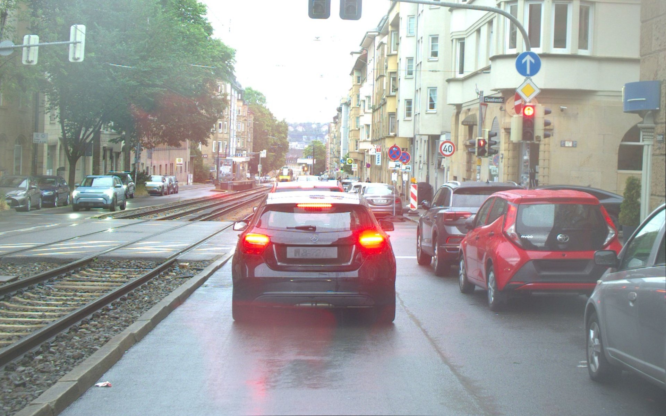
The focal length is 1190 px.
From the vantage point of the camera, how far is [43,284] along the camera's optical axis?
17398mm

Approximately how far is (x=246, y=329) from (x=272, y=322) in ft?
1.26

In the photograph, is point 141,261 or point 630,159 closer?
point 141,261

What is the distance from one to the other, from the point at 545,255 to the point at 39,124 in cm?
5777

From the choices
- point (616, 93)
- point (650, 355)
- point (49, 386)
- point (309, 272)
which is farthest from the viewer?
point (616, 93)

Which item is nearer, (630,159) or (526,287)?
(526,287)

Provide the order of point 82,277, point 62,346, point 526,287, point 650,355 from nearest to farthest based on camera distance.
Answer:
1. point 650,355
2. point 62,346
3. point 526,287
4. point 82,277

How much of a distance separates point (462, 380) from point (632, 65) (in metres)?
31.7

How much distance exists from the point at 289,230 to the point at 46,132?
5883 cm

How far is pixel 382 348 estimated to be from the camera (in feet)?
37.6

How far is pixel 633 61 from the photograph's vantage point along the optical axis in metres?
39.1

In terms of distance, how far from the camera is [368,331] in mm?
12309

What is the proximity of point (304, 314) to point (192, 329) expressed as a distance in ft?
3.84

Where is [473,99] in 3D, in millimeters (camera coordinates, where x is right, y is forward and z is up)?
(6343, 52782, 4593)

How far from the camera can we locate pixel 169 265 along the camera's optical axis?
2166cm

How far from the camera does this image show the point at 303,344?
37.6 feet

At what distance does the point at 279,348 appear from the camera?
11.0m

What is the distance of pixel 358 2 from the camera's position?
26.8m

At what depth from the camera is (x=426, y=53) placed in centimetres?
7706

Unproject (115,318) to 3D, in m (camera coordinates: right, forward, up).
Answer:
(-2.45, 13.51, -1.30)

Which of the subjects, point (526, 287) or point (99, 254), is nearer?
point (526, 287)

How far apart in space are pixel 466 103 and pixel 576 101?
1562 centimetres

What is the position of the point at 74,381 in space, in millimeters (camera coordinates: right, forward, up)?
(-1841, 8531, -1265)
